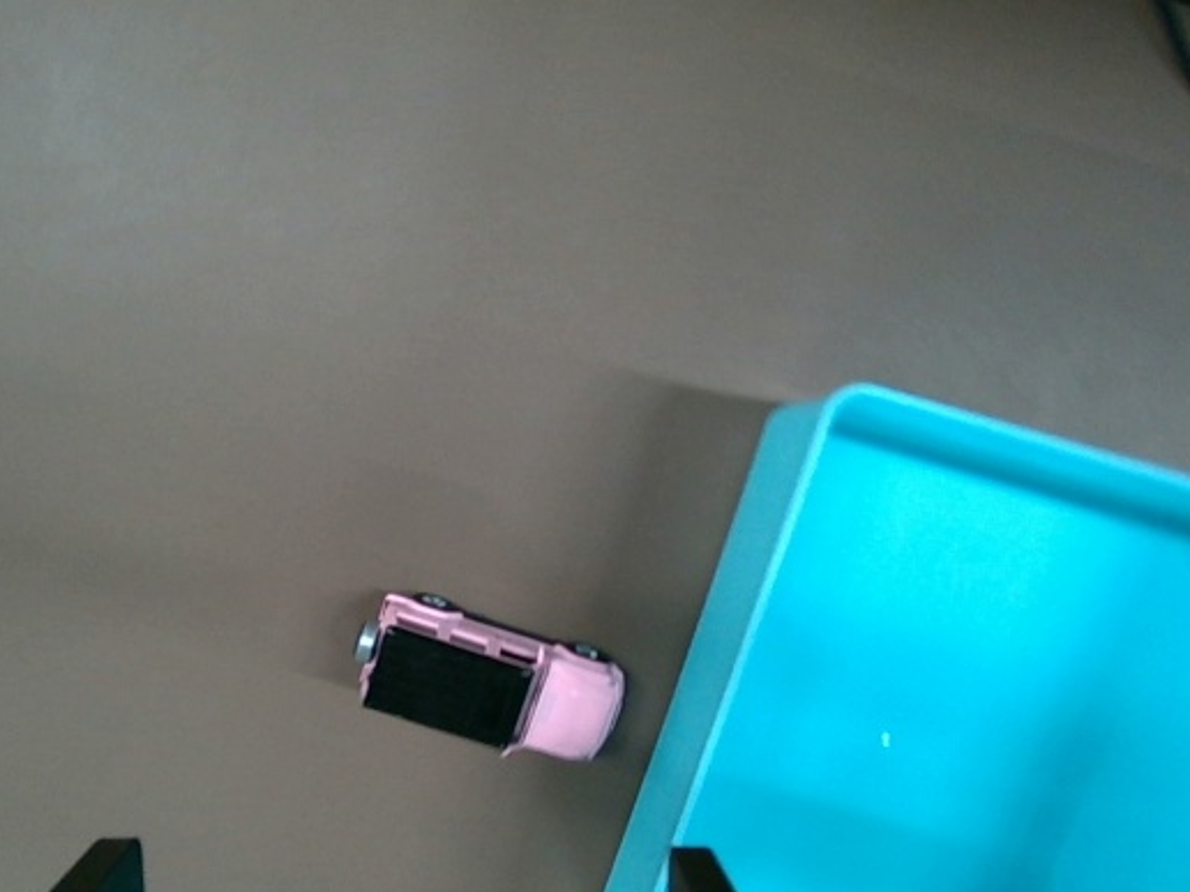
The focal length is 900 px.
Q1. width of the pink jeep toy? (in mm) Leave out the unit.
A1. 54

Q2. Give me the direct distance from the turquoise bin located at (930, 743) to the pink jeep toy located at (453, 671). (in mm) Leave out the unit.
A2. 250

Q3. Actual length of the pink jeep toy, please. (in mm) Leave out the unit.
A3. 129

